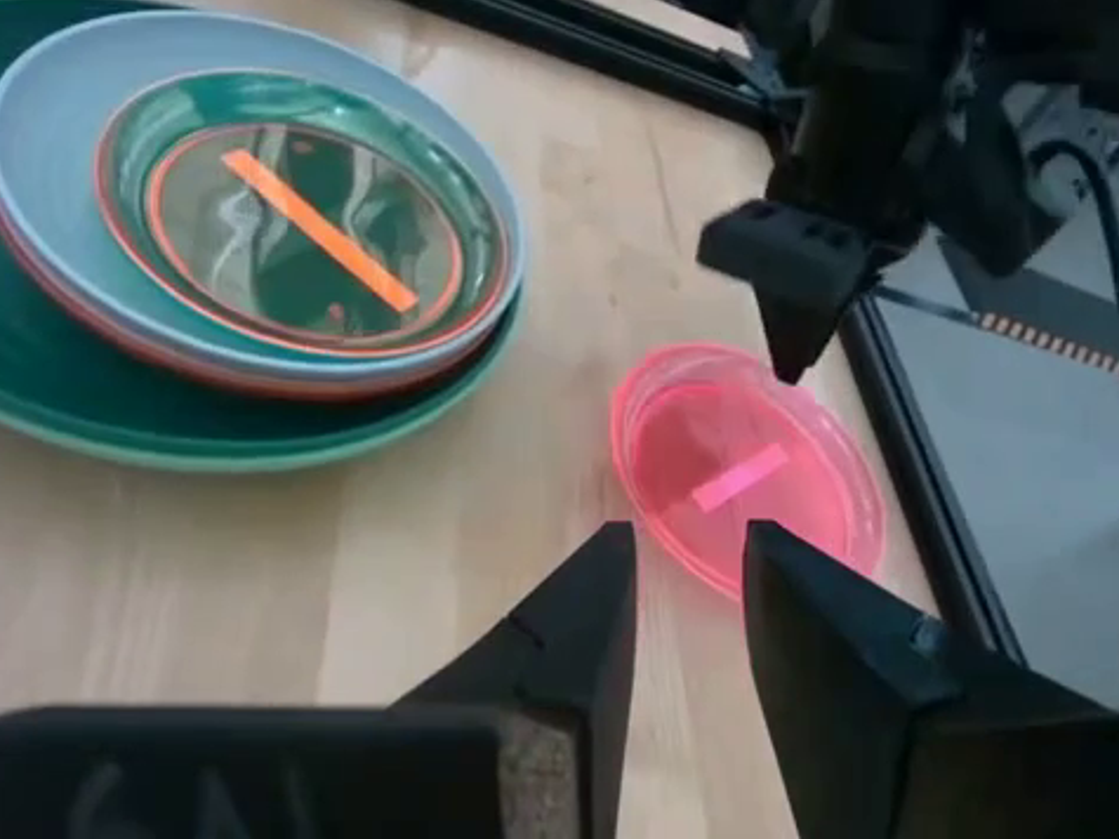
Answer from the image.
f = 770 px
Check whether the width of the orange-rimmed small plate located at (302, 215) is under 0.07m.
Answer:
no
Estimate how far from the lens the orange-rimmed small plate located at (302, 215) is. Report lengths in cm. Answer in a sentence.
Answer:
Seen from the camera, the orange-rimmed small plate located at (302, 215) lies at a depth of 31.2cm.
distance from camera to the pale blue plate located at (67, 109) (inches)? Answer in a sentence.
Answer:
The pale blue plate located at (67, 109) appears at a camera distance of 10.8in.
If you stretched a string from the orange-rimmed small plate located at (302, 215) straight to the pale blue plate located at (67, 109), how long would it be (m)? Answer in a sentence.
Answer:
The Euclidean distance from the orange-rimmed small plate located at (302, 215) to the pale blue plate located at (67, 109) measures 0.086m.
